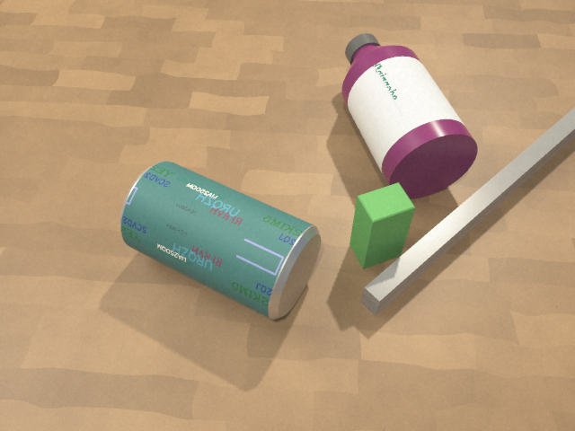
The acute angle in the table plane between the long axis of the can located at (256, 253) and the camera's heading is 60 degrees.
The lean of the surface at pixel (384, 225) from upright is 0 degrees.
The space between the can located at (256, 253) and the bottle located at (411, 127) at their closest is 71 millimeters.
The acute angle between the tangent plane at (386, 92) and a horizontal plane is 31 degrees.
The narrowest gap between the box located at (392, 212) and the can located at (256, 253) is 28 millimeters.
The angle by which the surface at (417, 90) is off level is 3 degrees.
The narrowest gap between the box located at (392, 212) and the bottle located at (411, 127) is 23 millimeters.
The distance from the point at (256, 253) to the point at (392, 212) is 90 millimeters.
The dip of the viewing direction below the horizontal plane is 55 degrees.
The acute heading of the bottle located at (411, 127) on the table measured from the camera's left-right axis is 73 degrees.
